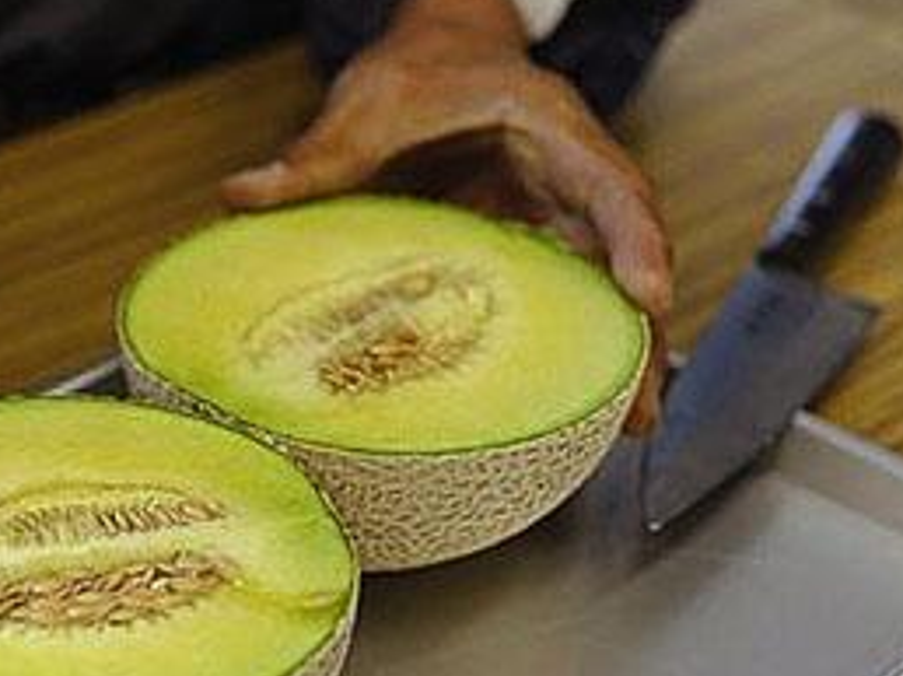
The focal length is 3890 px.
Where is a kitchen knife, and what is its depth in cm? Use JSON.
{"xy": [771, 327], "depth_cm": 120.7}
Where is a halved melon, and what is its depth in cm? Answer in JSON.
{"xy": [36, 628], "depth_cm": 95.0}
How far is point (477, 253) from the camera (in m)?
1.12
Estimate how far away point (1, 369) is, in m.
1.21
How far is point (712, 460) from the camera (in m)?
1.14
